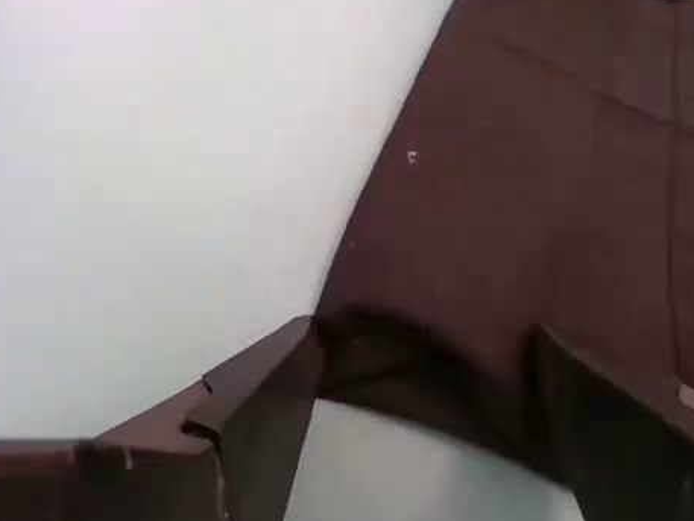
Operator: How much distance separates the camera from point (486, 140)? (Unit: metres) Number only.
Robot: 0.136
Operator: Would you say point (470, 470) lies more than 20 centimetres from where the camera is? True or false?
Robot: False
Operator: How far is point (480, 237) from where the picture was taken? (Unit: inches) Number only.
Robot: 4.9
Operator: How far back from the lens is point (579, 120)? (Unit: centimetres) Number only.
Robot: 14.6
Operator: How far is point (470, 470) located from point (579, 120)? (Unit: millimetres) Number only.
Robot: 106
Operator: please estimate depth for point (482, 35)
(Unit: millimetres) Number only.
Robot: 151
